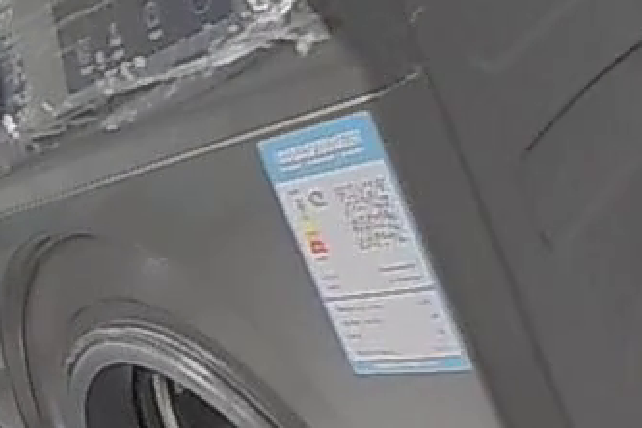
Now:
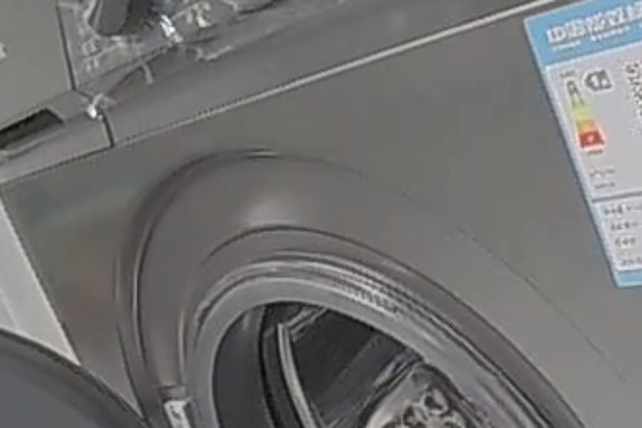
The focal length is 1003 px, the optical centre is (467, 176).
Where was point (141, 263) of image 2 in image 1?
[23, 322]
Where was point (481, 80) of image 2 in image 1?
[237, 190]
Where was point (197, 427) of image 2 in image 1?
out of view
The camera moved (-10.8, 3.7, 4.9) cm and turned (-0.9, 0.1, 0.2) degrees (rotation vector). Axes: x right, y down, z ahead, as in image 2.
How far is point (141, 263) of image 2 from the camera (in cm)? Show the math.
Match in image 1: (23, 322)
Lens distortion: too large to triangulate
Depth by eye ≈ 62.7 cm
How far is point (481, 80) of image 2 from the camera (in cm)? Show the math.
Match in image 1: (237, 190)
Lens distortion: small
With the camera's turn undone = (237, 190) rotated by (0.9, -0.1, -0.2) degrees = (235, 175)
Parallax in x = 235 - 481 = -246 px
Pixels from centre = 235 - 467 = -232 px
Depth = (focal length * move right - pixels from centre * move ahead) / parallax = (1003 * (-10.8) - (-232) * 4.9) / (-246) = (-10832.4 - (-1136.8)) / (-246) = -9695.6 / (-246) = 39.4 cm
